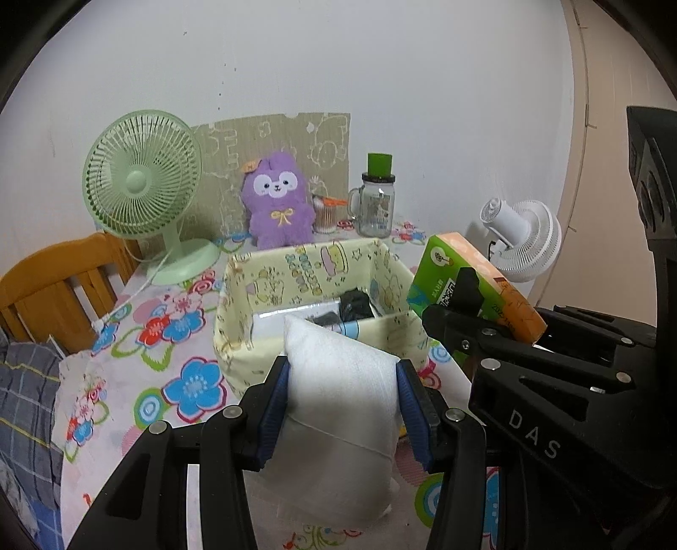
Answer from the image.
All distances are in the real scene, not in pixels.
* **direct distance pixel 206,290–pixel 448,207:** 713 mm
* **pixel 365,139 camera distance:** 553 mm
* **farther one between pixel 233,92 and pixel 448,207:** Pixel 448,207
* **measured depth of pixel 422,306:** 138 mm
